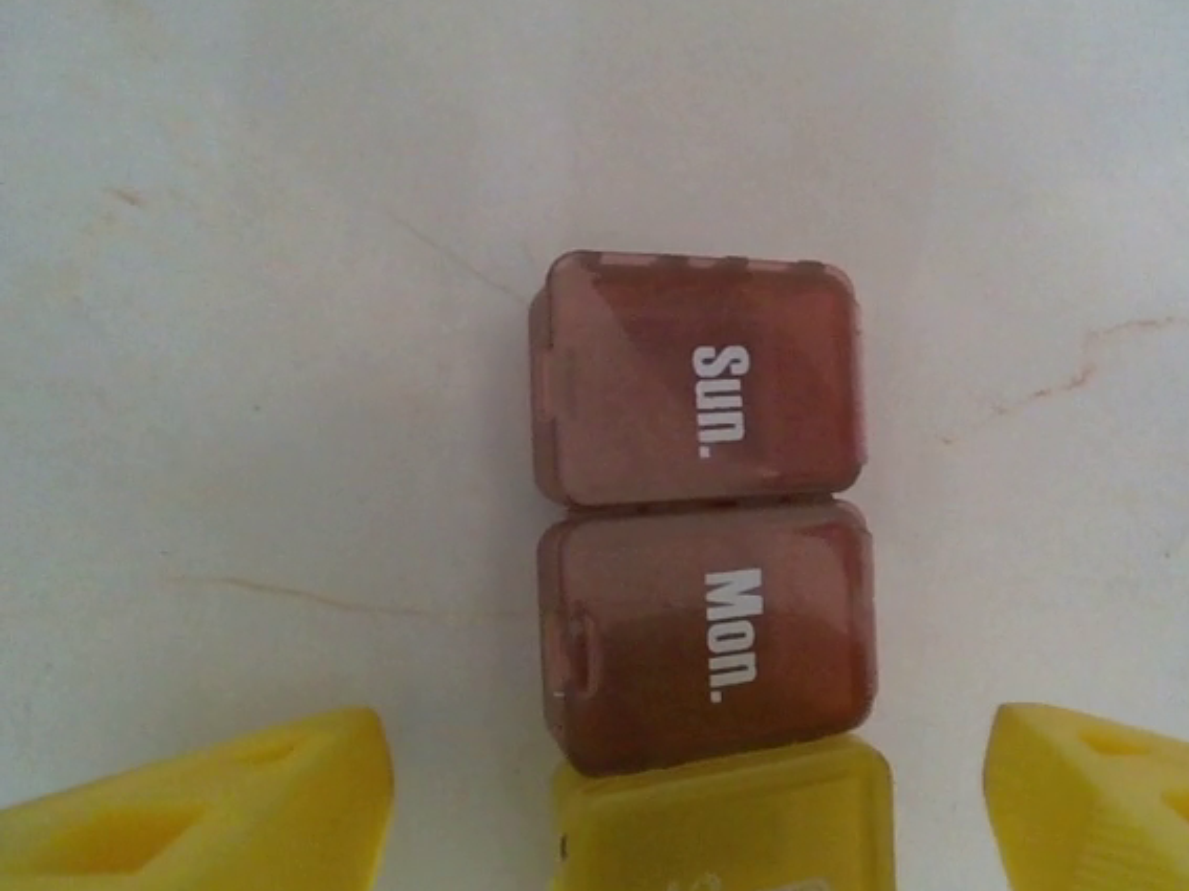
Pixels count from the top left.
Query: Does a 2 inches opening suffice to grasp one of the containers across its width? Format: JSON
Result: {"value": true}
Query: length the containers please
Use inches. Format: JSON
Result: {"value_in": 1.6}
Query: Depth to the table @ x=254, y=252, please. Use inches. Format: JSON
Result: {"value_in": 3.9}
